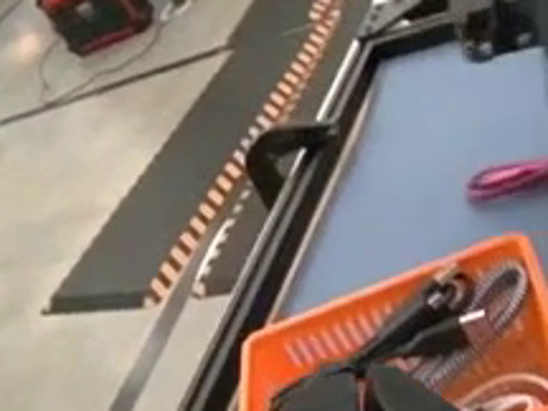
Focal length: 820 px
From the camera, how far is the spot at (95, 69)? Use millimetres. around 4214mm
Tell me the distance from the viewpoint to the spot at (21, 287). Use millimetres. around 2800mm
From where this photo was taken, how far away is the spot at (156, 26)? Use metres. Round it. around 4.30m
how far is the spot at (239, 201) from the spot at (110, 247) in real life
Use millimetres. around 500mm
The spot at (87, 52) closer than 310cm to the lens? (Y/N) N
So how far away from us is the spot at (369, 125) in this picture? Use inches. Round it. around 26in
